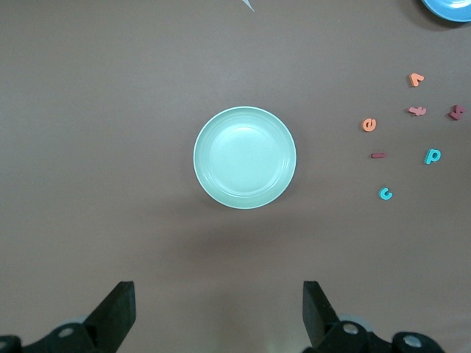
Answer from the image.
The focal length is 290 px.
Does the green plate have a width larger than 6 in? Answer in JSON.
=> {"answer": true}
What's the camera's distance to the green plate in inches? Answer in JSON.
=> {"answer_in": 22.2}
